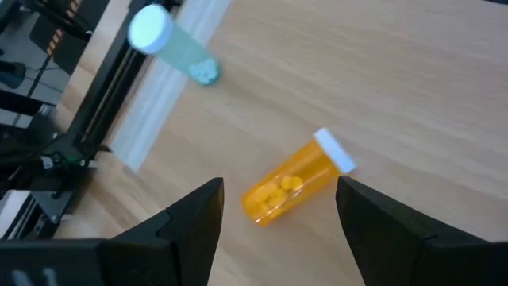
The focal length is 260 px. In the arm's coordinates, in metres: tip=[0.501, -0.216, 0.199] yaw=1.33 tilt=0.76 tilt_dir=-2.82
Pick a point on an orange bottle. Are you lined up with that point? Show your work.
Orange bottle: pixel (320, 162)
Spot straight below the gripper: (308, 194)
Error right in the image ≈ 0.009 m
Error up in the image ≈ 0.017 m
Image right, in the arm's axes = (cos(yaw), sin(yaw)) = (cos(1.33), sin(1.33)) = (0.238, 0.971)
Image up, in the arm's axes = (-sin(yaw), cos(yaw)) = (-0.971, 0.238)
Move = error right · image right + error up · image up = 0.009 · (0.238, 0.971) + 0.017 · (-0.971, 0.238) = (-0.014, 0.013) m
Goal = tip + move = (0.501, -0.216) + (-0.014, 0.013) = (0.487, -0.203) m
Distance to move = √((-0.014)² + 0.013²) = 0.019 m
Lined up (within 0.02 m)? 0.019 < 0.02, so yes
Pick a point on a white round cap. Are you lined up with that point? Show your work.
White round cap: pixel (151, 28)
Spot straight below the gripper: (308, 194)
Error right in the image ≈ -0.065 m
Error up in the image ≈ 0.087 m
Image right, in the arm's axes = (cos(yaw), sin(yaw)) = (cos(1.33), sin(1.33)) = (0.238, 0.971)
Image up, in the arm's axes = (-sin(yaw), cos(yaw)) = (-0.971, 0.238)
Move = error right · image right + error up · image up = -0.065 · (0.238, 0.971) + 0.087 · (-0.971, 0.238) = (-0.100, -0.042) m
Goal = tip + move = (0.501, -0.216) + (-0.100, -0.042) = (0.401, -0.258) m
Distance to move = √((-0.100)² + (-0.042)²) = 0.108 m
Lined up (within 0.02 m)? 0.108 ≥ 0.02, so no
